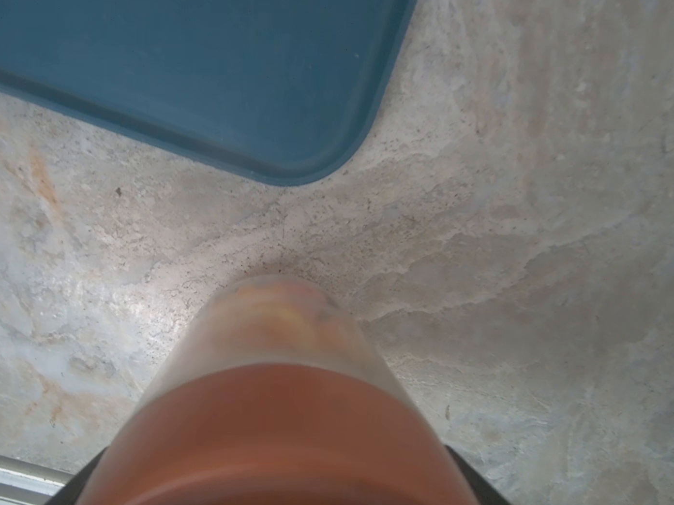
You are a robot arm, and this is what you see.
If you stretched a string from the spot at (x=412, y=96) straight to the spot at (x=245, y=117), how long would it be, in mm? It's about 72 mm.
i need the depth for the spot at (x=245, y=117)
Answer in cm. 13.6 cm or so.
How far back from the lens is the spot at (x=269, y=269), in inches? Estimated at 5.9 in.
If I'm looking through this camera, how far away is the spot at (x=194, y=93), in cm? It's 13.0 cm away.
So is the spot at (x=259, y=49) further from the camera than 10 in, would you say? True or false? False
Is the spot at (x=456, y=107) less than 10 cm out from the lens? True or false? False
